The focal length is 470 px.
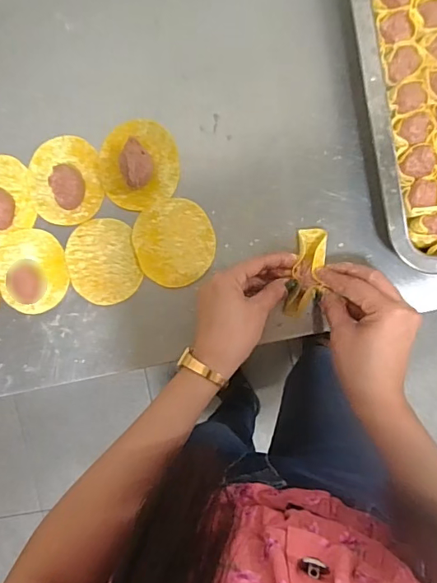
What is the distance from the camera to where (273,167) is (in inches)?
18.43

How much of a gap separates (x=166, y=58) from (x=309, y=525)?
42.8 centimetres

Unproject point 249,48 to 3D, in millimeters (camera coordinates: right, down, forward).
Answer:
(26, -222, 464)

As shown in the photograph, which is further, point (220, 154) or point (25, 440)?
point (25, 440)

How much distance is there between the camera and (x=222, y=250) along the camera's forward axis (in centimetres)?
46.9

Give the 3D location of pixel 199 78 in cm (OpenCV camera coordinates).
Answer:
(-2.1, -20.0, 46.7)

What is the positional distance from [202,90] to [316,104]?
4.22 inches

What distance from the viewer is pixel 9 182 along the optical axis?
1.546 feet

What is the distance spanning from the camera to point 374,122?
1.386 feet

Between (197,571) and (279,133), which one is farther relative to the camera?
(279,133)

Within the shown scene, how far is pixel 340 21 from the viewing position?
1.547 ft

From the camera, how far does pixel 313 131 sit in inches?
18.44

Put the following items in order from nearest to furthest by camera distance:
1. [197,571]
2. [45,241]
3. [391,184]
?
[197,571] < [391,184] < [45,241]

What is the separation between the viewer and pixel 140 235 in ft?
1.541

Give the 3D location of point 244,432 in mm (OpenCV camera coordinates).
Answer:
(49, 272, 882)

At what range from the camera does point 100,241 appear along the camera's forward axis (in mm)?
469

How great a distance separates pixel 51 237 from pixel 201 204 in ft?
0.509

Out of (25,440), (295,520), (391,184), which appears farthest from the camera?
(25,440)

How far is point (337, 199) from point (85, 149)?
0.823 ft

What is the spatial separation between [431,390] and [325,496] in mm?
987

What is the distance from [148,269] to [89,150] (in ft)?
0.430

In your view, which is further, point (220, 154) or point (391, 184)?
point (220, 154)

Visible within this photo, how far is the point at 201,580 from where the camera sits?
213 millimetres
